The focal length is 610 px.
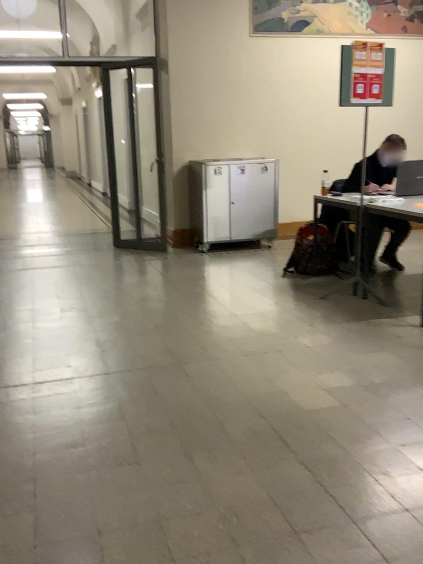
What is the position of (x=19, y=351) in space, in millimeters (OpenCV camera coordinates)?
(-1162, 420, 3663)

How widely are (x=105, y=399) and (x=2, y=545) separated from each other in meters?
1.11

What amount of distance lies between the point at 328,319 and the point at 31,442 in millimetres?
2267

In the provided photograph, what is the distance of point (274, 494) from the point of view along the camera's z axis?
7.01 feet

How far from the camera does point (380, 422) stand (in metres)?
2.66

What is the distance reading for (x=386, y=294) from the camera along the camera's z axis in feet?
15.4

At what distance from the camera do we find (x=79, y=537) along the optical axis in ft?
6.29

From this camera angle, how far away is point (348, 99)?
169 inches

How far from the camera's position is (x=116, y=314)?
4358mm

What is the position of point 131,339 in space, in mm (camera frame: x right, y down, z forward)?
(-506, 364, 3825)

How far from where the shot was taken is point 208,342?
3.75 meters

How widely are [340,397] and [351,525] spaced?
103 cm

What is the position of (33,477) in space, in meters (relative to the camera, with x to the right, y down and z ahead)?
(-0.67, 0.74, 2.27)

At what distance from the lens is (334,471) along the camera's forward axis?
7.46 feet

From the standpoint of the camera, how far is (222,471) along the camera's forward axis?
7.52 ft

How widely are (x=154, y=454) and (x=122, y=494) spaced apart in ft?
0.97

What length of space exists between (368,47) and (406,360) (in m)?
2.29
